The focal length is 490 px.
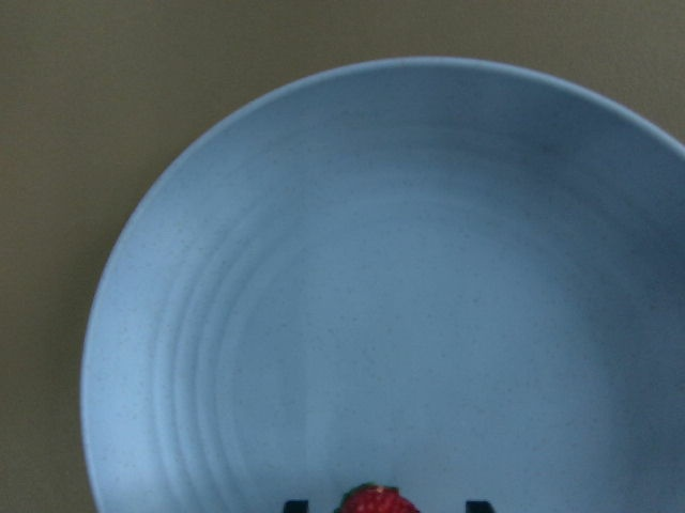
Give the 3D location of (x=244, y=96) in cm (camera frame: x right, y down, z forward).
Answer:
(-3.7, -6.0, 18.7)

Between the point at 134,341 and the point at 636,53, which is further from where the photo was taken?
the point at 134,341

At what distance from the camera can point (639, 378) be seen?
0.504ft

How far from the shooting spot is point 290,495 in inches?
7.26

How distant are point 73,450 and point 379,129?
7.45 inches

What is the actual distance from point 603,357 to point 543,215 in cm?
4.9

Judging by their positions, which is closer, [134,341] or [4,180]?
[134,341]

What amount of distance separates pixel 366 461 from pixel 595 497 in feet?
0.249

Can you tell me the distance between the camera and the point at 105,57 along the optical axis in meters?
0.203

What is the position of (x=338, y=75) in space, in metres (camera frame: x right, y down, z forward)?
(-0.001, -0.053, 0.145)

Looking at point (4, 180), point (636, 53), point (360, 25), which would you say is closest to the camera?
point (636, 53)

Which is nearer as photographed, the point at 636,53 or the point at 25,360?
the point at 636,53

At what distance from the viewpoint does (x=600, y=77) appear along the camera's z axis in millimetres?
155

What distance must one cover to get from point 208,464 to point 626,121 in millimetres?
177

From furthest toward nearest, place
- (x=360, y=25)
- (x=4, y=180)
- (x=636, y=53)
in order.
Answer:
1. (x=4, y=180)
2. (x=360, y=25)
3. (x=636, y=53)

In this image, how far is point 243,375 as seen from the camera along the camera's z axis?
7.32 inches

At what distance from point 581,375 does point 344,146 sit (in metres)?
0.107

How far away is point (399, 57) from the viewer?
0.560ft

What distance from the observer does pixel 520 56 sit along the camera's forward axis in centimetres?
16.1

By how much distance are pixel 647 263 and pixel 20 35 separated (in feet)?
0.851

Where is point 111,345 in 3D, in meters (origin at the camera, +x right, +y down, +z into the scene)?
(-0.082, 0.032, 0.175)

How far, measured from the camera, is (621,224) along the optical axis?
0.149 metres

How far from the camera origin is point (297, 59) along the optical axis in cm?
18.1
